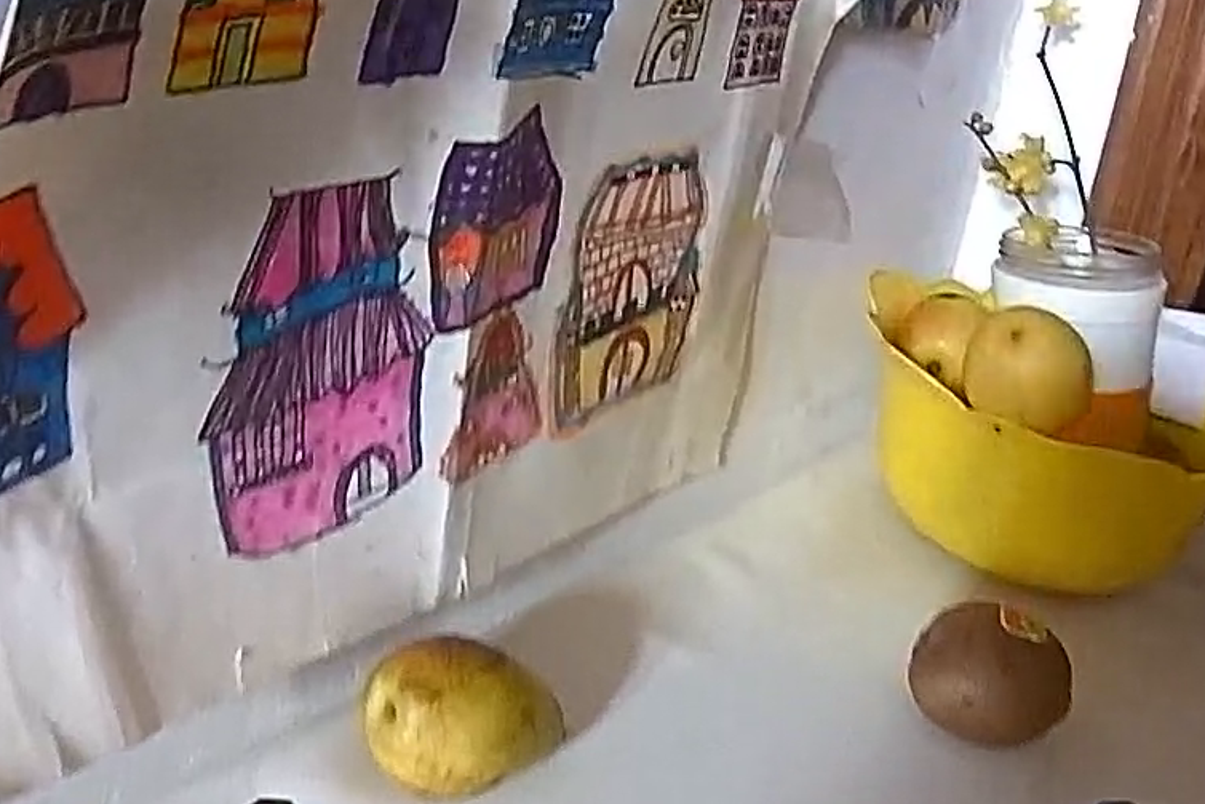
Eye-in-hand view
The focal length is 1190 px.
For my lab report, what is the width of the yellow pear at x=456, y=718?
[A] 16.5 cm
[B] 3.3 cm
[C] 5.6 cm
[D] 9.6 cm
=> C
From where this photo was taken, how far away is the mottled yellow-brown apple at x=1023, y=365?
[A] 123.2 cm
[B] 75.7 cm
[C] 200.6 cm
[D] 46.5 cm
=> D
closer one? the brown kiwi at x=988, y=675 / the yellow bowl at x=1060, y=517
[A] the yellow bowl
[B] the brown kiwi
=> B
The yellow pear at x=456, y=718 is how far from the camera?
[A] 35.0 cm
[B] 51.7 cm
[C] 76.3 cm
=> A
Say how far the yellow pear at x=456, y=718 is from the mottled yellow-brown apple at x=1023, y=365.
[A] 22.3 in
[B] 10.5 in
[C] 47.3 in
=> B
